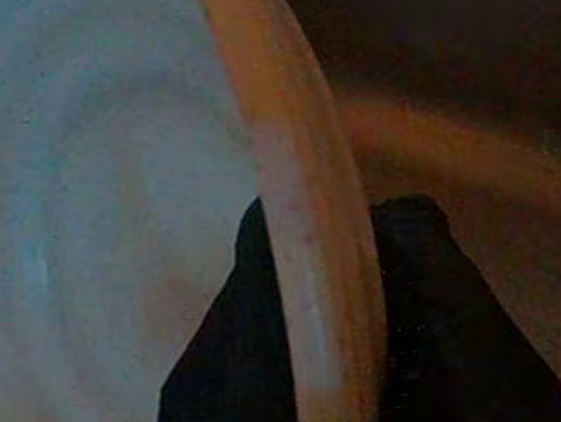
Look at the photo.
From where the picture was taken, point (292, 312) is about 59 mm away.
Point (84, 394) lies at roughly 146 mm from the camera.
The difference in camera distance, point (544, 260) minus point (13, 342), is 183 mm.
The distance between the lens and point (16, 139) is 140 mm.
